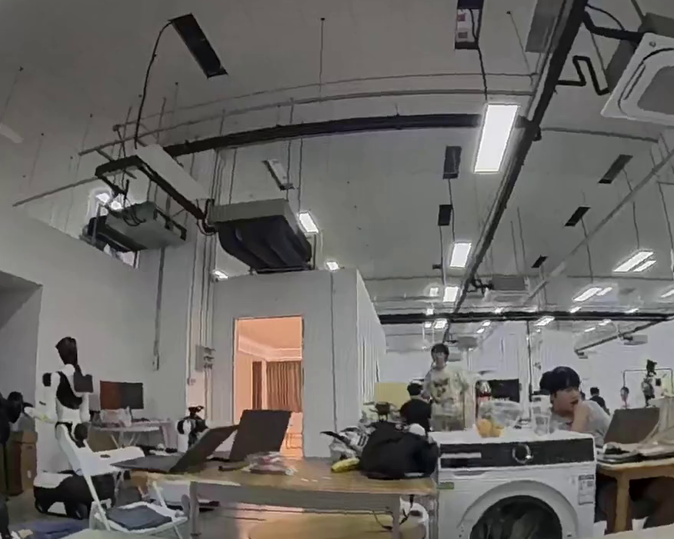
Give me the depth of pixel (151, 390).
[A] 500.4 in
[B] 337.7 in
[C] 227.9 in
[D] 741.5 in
C
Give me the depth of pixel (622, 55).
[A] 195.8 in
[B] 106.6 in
B
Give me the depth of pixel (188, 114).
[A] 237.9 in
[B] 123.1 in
A
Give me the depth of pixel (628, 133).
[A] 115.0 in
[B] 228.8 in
B
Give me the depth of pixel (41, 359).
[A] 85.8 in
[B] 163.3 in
B
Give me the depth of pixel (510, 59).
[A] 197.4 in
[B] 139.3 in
A
